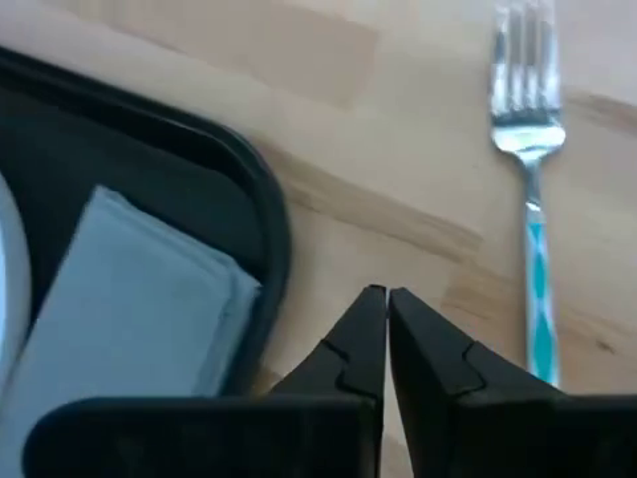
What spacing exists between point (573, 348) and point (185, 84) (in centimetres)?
23.4

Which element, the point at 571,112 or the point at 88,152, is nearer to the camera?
the point at 571,112

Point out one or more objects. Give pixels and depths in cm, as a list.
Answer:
- teal-handled fork [531,173]: 18.2 cm

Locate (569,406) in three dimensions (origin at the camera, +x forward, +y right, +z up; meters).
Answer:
(0.035, 0.022, -0.014)

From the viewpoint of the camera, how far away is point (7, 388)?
0.246 m

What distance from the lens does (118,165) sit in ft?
0.819

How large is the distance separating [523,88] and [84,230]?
228 millimetres

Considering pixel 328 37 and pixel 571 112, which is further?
pixel 328 37

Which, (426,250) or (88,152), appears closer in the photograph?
(426,250)

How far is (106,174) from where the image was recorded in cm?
25.2

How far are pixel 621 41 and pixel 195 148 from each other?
0.661 feet

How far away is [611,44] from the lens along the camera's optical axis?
0.176 m

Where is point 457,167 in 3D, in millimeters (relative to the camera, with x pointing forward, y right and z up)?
(194, 64, 33)

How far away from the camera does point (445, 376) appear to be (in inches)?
2.55

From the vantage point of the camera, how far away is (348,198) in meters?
0.208

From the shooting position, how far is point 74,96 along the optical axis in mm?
245

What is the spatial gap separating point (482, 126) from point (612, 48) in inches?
2.48

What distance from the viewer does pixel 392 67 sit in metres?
0.209
